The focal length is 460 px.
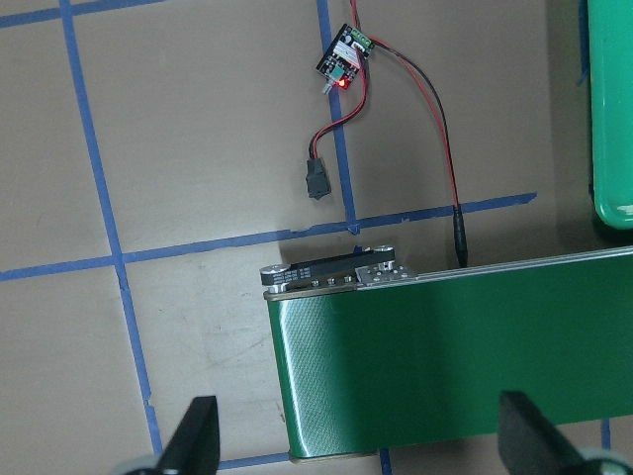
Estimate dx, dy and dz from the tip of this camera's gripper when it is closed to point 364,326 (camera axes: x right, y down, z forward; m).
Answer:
(0.027, 0.018, 0.237)

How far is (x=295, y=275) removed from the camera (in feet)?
1.300

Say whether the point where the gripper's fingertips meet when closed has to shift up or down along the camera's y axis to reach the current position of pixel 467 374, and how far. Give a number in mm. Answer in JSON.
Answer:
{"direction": "down", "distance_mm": 62}

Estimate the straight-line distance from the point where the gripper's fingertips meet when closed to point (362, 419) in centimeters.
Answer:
27.0

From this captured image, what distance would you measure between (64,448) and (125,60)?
409 mm

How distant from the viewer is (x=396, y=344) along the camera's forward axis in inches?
15.76

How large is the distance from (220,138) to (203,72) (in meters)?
0.063

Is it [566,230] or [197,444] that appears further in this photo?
[566,230]

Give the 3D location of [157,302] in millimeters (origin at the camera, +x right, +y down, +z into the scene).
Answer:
(-165, 64, 469)

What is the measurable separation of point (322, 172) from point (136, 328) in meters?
0.249

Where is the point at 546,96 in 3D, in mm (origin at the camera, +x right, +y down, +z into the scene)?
(219, -138, 441)

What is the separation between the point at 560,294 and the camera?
39.5cm

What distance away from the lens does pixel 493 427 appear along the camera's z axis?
16.14 inches

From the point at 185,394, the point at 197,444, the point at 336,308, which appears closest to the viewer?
the point at 197,444

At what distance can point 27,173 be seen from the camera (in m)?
0.451

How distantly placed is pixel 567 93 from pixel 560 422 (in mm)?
307

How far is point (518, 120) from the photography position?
444 mm

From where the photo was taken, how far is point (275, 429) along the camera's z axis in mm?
489

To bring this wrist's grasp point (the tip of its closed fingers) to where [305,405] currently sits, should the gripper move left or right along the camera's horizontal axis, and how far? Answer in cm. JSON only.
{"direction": "left", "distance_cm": 2.5}

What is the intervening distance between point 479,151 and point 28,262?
464mm

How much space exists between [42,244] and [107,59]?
0.637 ft

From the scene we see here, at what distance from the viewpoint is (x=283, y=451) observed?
0.493 meters

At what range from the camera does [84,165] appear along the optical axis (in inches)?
17.70

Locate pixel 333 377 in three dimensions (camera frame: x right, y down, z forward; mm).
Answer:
(13, 122, 404)

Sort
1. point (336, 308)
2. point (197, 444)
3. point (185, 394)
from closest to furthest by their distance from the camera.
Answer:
point (197, 444), point (336, 308), point (185, 394)

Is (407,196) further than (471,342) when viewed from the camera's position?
Yes
